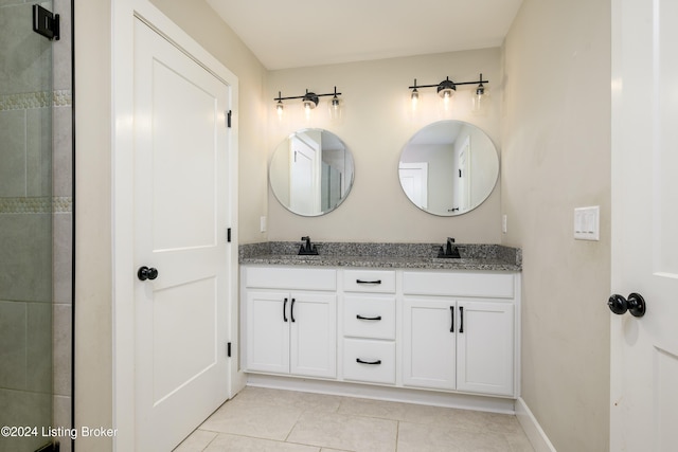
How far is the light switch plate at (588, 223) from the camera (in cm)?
120.0
